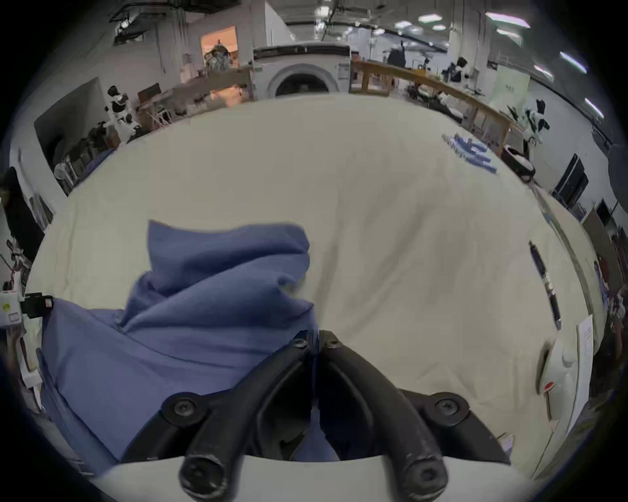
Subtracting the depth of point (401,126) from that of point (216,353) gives -204 mm.
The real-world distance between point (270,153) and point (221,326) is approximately 249 mm.
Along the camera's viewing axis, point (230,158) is 262 mm out.
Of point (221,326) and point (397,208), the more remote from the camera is point (397,208).
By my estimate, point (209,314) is 157 mm from the camera.
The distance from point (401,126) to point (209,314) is 522 mm.
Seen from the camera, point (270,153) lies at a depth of 260 mm.
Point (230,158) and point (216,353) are 282 mm apart.
